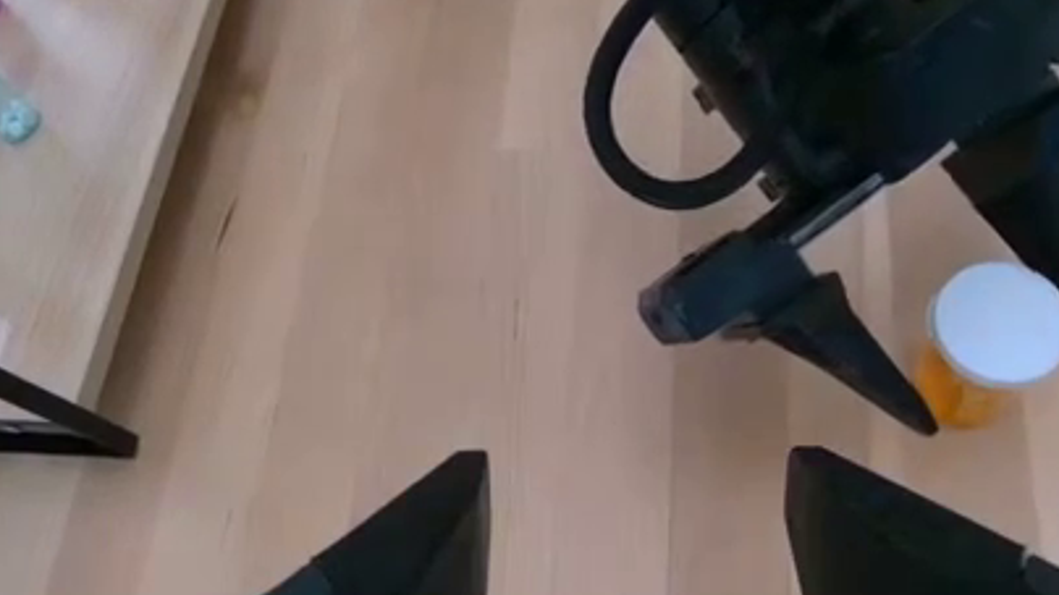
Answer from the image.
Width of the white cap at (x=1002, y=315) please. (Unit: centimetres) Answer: 4.4
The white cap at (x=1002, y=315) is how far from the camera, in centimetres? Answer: 29.3
